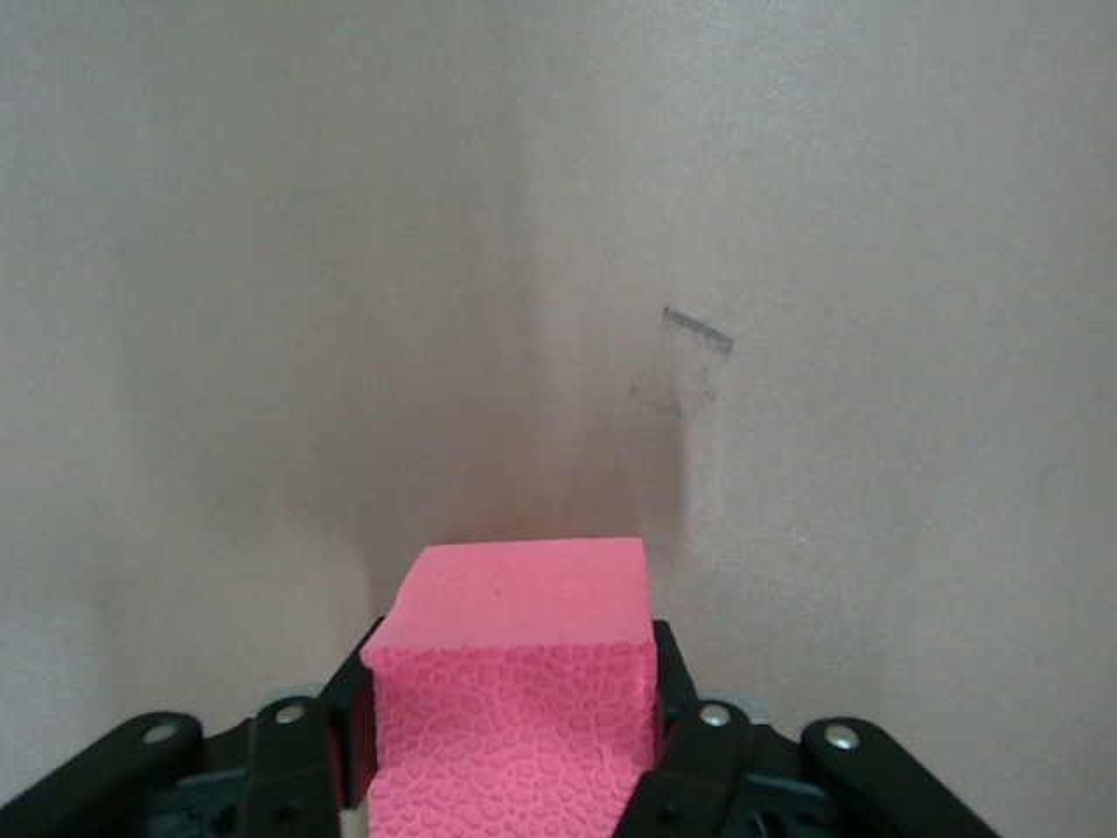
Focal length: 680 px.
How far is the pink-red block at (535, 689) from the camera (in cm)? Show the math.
Physical span ≈ 5.3 cm
Endpoints: (375, 696), (654, 685)
Span in pixels = √((654 - 375)² + (696 - 685)²) = 279 px
Depth = focal length · physical span / span in pixels = 680 · 5.3 / 279 = 12.9 cm
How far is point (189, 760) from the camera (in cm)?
10.5
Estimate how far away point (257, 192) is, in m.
0.172
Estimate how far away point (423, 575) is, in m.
0.160
